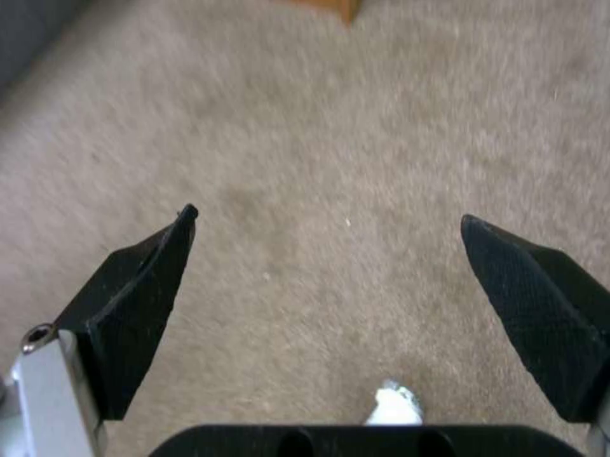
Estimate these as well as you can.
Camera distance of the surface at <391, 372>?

Somewhere near 25.1 cm.

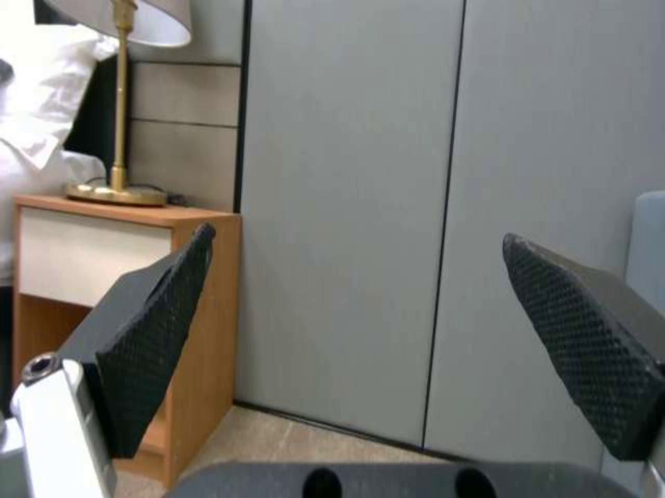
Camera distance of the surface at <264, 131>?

Somewhere near 91.6 cm.

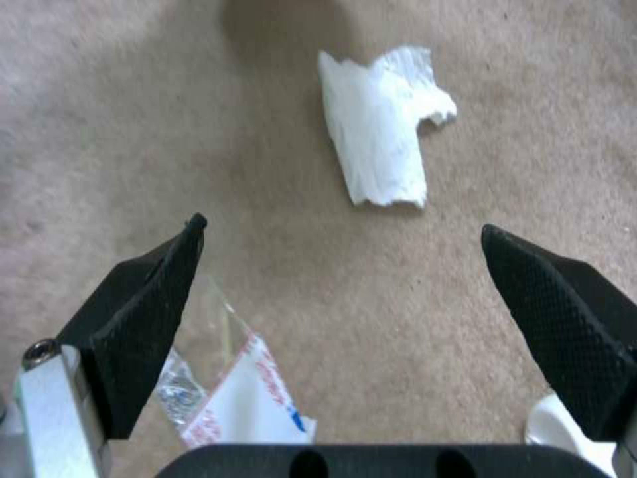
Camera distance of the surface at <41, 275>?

Somewhere near 21.5 cm.

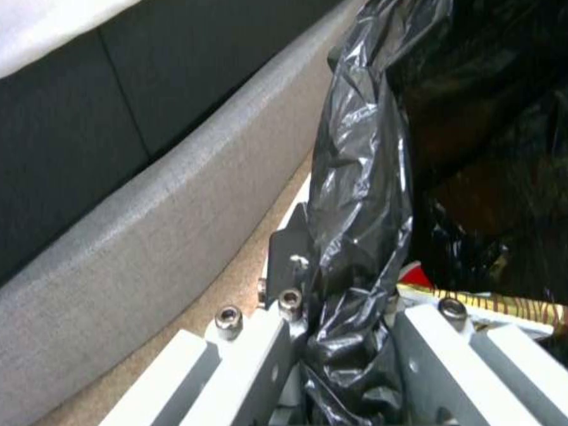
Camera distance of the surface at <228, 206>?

Somewhere near 44.9 cm.

